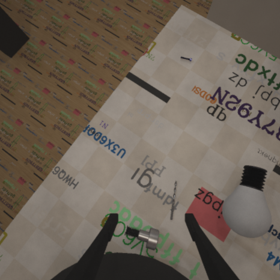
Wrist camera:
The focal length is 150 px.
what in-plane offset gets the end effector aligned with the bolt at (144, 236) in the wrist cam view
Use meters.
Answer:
left 0.008 metres; down 0.041 metres
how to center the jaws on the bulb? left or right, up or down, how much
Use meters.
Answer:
right 0.105 metres; up 0.007 metres
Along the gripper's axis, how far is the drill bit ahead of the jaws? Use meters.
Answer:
around 0.053 metres
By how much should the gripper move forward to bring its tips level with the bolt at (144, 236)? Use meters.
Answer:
around 0.032 metres
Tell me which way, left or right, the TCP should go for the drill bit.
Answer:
right
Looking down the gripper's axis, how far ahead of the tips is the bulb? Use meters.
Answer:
around 0.014 metres
